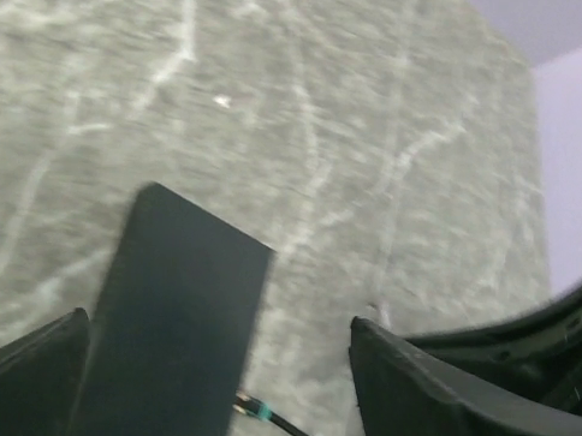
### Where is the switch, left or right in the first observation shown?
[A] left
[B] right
A

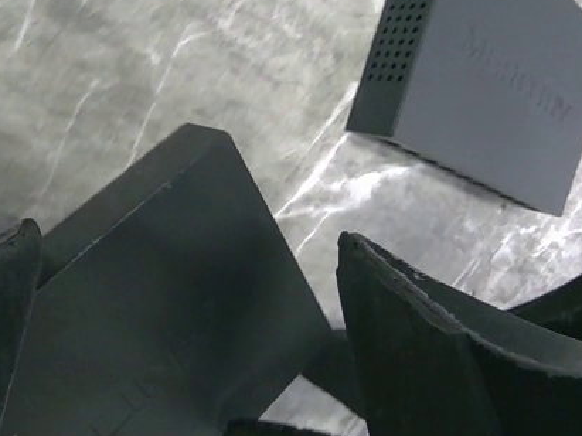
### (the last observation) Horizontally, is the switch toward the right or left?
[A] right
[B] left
A

